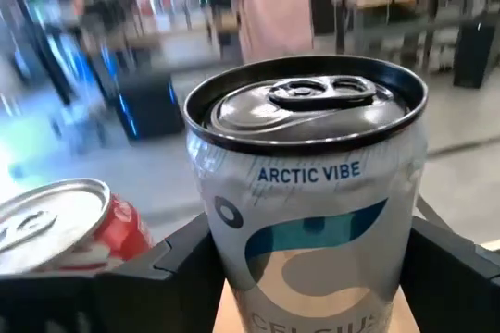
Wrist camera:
Tell me which way, left or right, the TCP should go for the red can at column 60, row 235.
Left, no doubt.

Robot, how far are your fingertips from the silver can at column 304, row 185? Use inches.
I estimate 2.1 inches.

Tell me how far into the scene the red can at column 60, row 235 sits, measured from the camera. Use inches.
It's roughly 4.2 inches from the lens.

